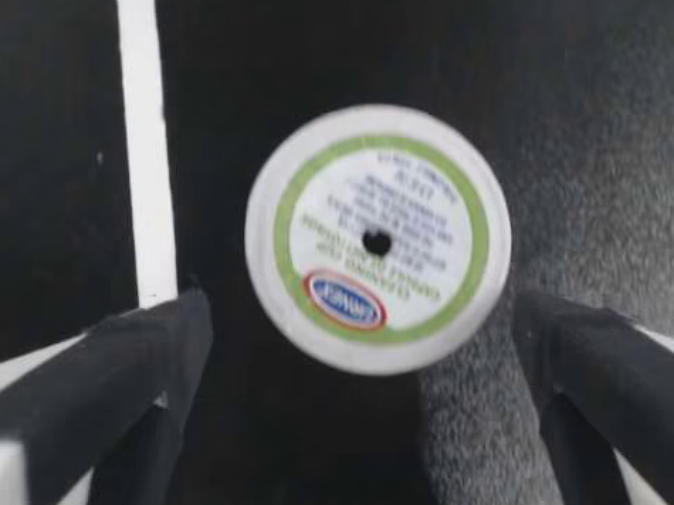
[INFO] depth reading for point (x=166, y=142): 21 cm
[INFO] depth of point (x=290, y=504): 19 cm
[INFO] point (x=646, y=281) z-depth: 20 cm
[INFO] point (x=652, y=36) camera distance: 21 cm
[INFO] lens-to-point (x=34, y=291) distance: 21 cm
